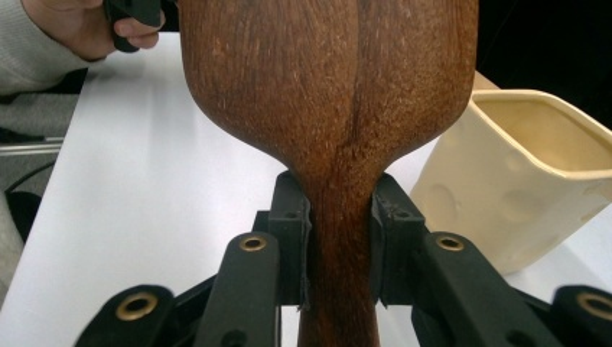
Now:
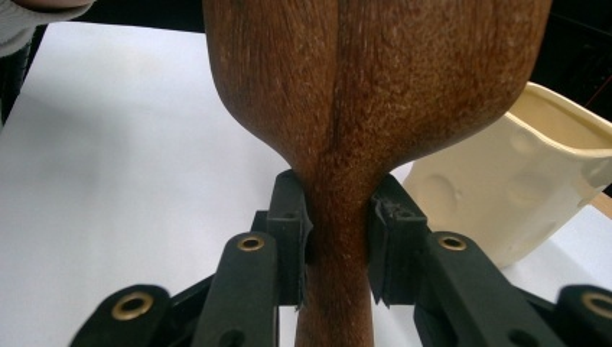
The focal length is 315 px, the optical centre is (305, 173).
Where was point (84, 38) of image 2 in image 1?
hidden
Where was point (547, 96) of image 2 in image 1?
[560, 107]
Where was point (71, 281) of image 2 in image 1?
[117, 272]
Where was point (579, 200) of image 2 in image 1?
[581, 215]
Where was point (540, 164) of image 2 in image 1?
[531, 183]
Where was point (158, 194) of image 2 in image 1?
[187, 197]
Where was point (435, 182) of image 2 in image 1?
[439, 192]
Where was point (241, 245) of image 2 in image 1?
on the gripper
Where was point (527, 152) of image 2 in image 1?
[519, 172]
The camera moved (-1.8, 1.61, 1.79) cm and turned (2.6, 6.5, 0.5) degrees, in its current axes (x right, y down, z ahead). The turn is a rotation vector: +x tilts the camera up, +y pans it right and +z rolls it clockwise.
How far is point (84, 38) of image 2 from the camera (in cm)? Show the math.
Match in image 1: hidden, so can't triangulate
Estimated depth: about 35.5 cm
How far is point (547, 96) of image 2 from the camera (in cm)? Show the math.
Match in image 1: (560, 107)
Lens distortion: small
Without the rotation = (560, 107) rotated by (-2.6, -6.5, -0.5) degrees = (503, 124)
Disparity in x = 503 - 547 = -44 px
Pixels from centre = 503 - 305 = 198 px
Depth = (focal length * move right - pixels from centre * move ahead) / disparity = (315 * (-1.8) - 198 * 1.79) / (-44) = (-567 - 354.42) / (-44) = -921.42 / (-44) = 20.9 cm
